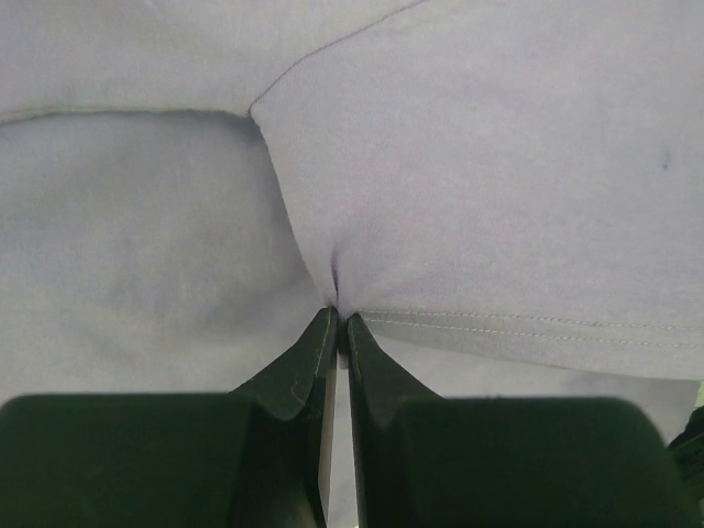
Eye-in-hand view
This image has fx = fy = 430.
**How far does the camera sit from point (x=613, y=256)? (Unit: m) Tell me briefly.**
Estimated at 0.189 meters.

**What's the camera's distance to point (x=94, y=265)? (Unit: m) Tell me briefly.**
That's 0.172 meters.

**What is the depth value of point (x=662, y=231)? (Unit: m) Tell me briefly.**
0.192 meters, roughly.

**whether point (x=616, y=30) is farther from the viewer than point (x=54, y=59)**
Yes

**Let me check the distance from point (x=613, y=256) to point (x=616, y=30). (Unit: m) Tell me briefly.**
0.092 meters or so.

